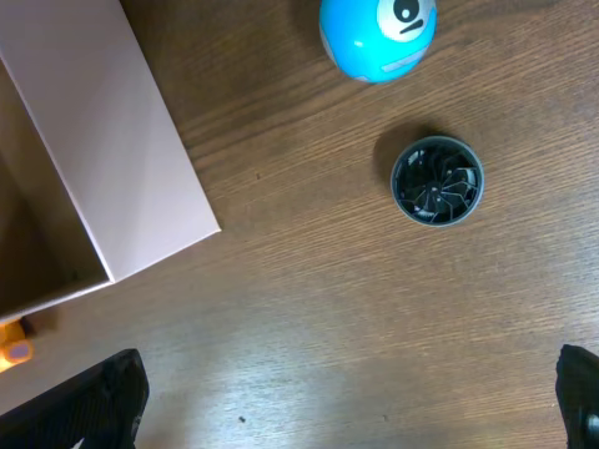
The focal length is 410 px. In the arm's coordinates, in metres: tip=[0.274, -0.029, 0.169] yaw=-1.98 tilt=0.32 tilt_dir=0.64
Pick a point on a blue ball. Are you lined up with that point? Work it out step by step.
Blue ball: pixel (376, 31)
Where the gripper would land: (417, 212)
Offset right in the image ~ -0.021 m
Offset up in the image ~ 0.096 m
Image right, in the arm's axes = (cos(yaw), sin(yaw)) = (cos(-1.98), sin(-1.98)) = (-0.398, -0.917)
Image up, in the arm's axes = (-sin(yaw), cos(yaw)) = (0.917, -0.398)
Move = offset right * image right + offset up * image up = -0.021 * (-0.398, -0.917) + 0.096 * (0.917, -0.398) = (0.096, -0.019) m
Goal = tip + move = (0.274, -0.029) + (0.096, -0.019) = (0.370, -0.048) m
Distance to move = sqrt(0.096**2 + (-0.019)**2) = 0.098 m
Lined up (within 0.02 m)? 0.098 >= 0.02, so no
